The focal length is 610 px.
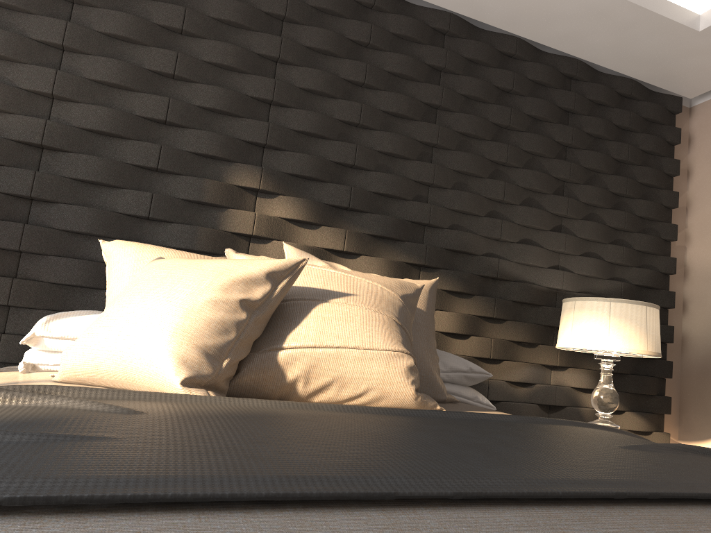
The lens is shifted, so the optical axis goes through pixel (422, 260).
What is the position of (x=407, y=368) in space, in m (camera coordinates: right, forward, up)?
(-0.04, 1.63, -0.29)

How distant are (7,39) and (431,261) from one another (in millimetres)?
1881

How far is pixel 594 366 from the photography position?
10.7 feet

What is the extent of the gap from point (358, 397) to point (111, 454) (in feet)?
3.06

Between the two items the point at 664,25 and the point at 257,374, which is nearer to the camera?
the point at 257,374

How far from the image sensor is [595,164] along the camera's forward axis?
3373mm

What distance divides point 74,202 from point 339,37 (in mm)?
1335

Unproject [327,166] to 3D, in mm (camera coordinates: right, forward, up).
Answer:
(-425, 2728, 421)

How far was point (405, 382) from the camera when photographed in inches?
63.5

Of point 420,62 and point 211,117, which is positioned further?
point 420,62

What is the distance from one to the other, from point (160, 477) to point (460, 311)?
2.38 meters

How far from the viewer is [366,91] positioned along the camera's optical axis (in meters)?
2.88

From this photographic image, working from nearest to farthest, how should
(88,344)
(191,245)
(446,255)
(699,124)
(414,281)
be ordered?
(88,344)
(414,281)
(191,245)
(446,255)
(699,124)

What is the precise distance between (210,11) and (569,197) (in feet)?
6.49

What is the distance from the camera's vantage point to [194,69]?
2.53 meters

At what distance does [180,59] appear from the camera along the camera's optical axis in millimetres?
2497

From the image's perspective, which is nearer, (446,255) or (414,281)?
(414,281)

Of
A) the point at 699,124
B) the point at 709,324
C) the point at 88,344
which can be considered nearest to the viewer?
the point at 88,344

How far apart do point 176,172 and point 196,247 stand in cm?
31

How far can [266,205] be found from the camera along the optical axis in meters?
2.62

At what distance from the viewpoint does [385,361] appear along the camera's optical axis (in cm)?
161

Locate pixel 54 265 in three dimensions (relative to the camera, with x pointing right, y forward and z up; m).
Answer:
(-1.35, 2.25, -0.02)

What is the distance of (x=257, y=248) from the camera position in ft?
8.50
